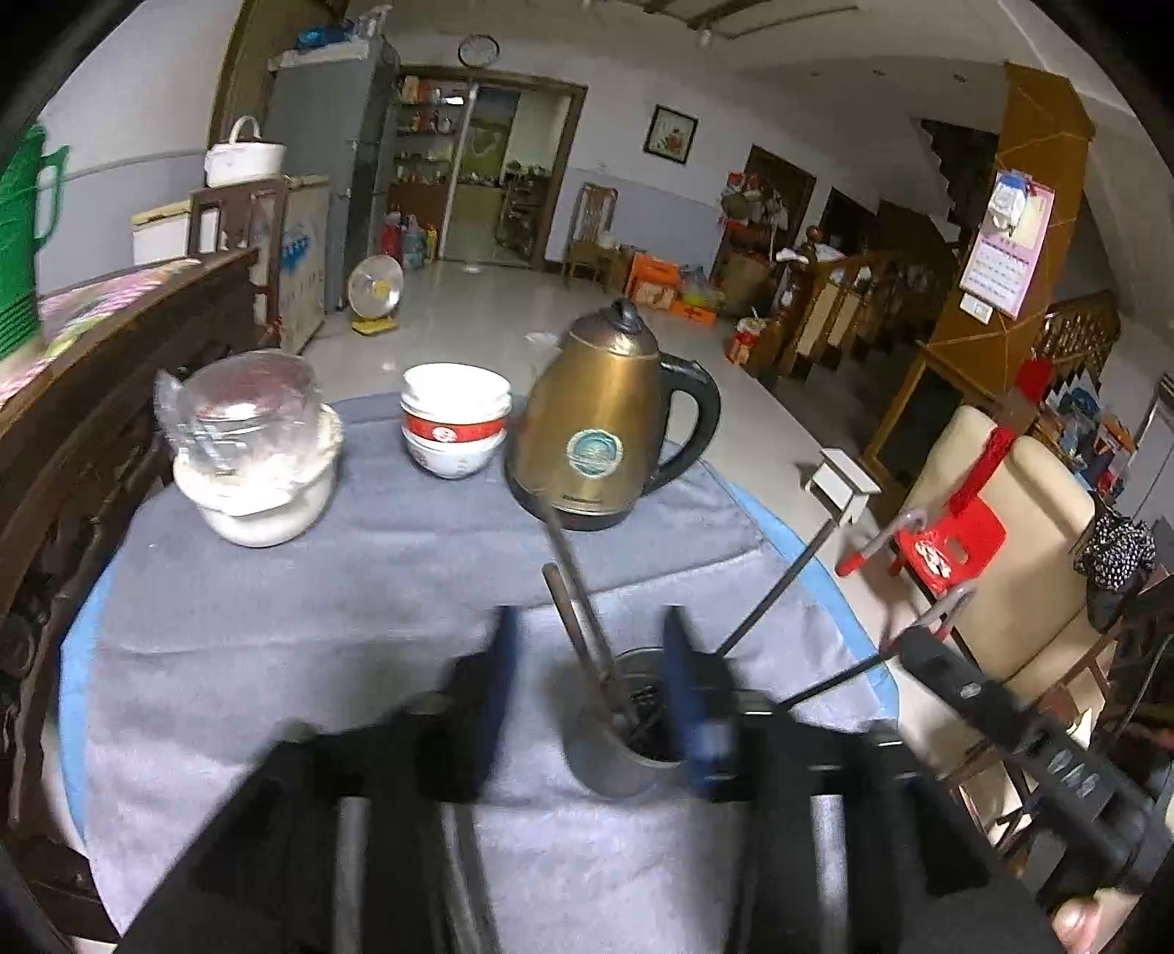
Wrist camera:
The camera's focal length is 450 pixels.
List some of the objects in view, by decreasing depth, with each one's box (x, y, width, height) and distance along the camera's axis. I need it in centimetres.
1. white bowl: [401, 428, 105, 51]; 46.3 cm
2. white bowl: [401, 363, 110, 62]; 44.4 cm
3. gold electric kettle: [506, 298, 215, 232]; 42.8 cm
4. white pot: [173, 404, 170, 143]; 31.8 cm
5. gray utensil cup: [564, 647, 117, 154]; 25.1 cm

